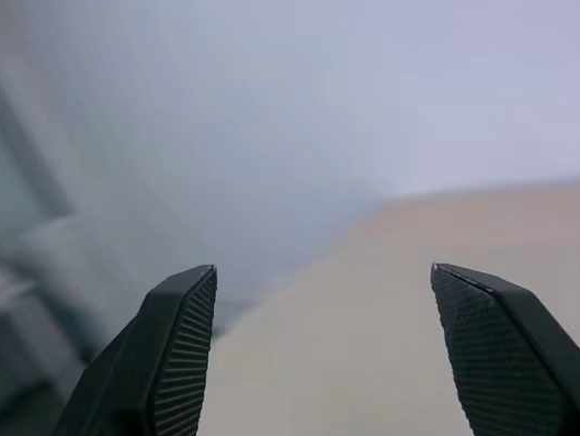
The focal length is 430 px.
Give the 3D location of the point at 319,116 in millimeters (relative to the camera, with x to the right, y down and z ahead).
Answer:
(58, -198, 857)

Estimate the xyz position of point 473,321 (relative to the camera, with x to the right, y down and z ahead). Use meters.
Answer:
(0.035, 0.020, 0.084)

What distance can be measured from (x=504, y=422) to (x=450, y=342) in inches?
0.93

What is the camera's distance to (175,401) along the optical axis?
6.6cm

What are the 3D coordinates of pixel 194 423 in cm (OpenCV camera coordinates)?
(-1.8, 3.8, 7.8)

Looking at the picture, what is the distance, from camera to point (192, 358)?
76 millimetres

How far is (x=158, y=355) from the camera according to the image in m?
0.063

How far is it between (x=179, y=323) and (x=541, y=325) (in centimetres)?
5.9

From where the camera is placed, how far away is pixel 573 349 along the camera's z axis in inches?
2.60

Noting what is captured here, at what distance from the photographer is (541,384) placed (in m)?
0.064

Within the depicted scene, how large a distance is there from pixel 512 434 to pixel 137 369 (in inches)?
2.39

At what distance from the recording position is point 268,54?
2.812ft

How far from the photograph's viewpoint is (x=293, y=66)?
0.839 metres

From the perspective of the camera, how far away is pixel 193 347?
0.077m

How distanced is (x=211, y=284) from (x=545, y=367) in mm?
63

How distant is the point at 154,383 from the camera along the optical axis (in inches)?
2.34
